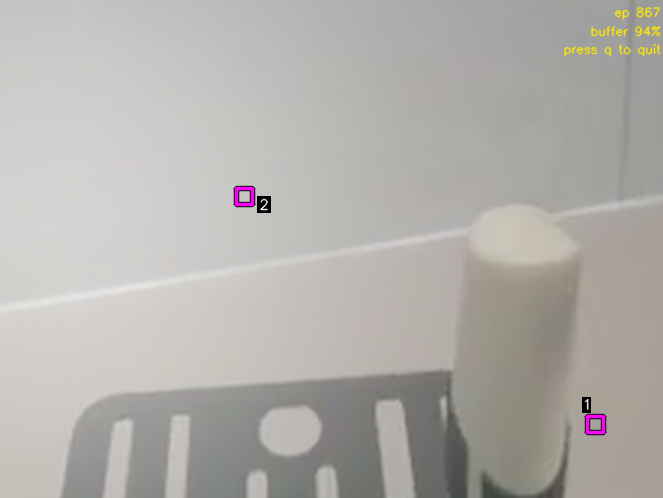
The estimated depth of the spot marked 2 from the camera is 68.7 centimetres.
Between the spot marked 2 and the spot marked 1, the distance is 27.0 centimetres.
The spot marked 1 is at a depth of 57.2 centimetres.
